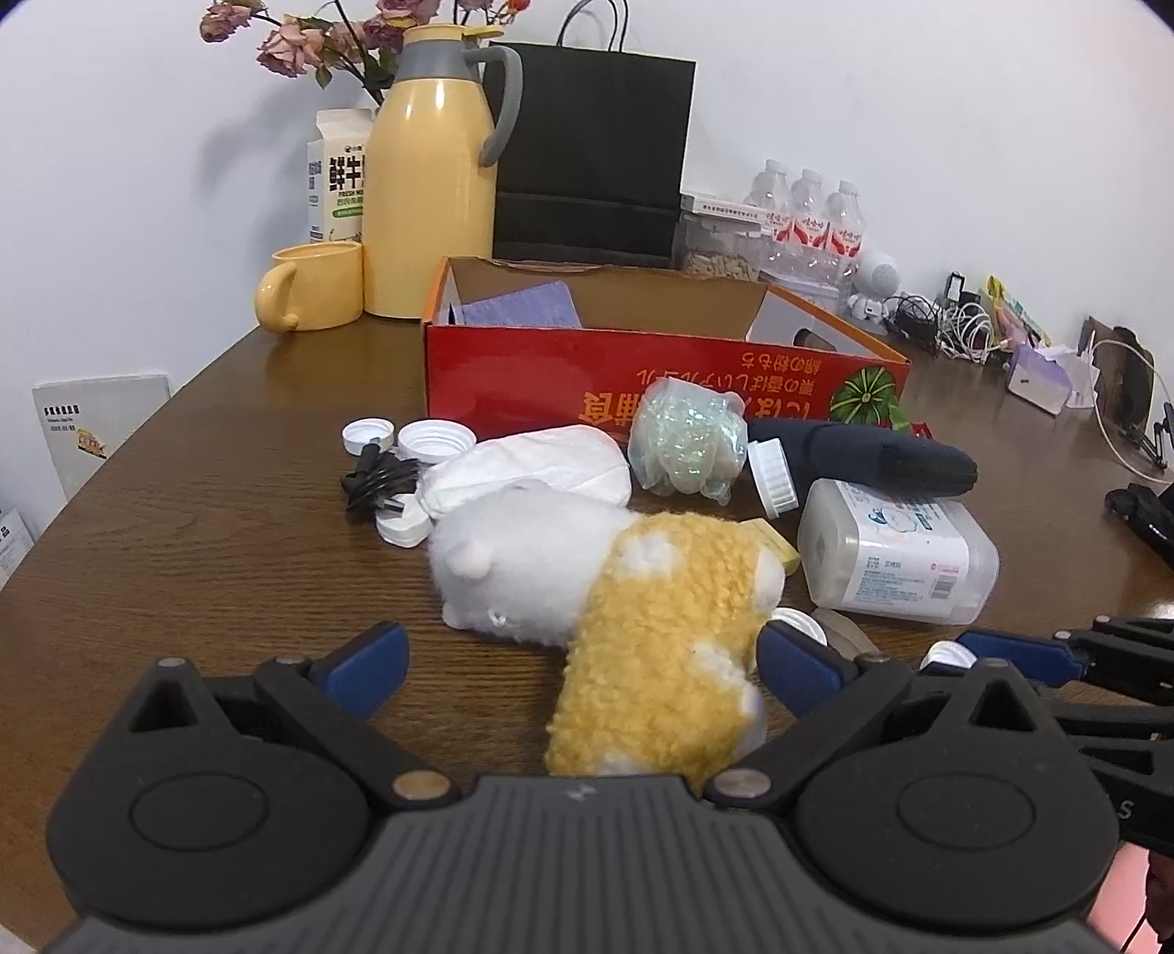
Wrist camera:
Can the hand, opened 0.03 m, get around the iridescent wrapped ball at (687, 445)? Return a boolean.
false
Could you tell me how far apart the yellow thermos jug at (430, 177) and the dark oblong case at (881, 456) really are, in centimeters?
44.7
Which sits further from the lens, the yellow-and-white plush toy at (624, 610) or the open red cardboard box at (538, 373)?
open red cardboard box
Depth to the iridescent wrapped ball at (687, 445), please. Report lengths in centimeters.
25.3
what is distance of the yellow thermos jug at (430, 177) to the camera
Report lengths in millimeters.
437
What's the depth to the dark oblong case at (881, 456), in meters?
0.224
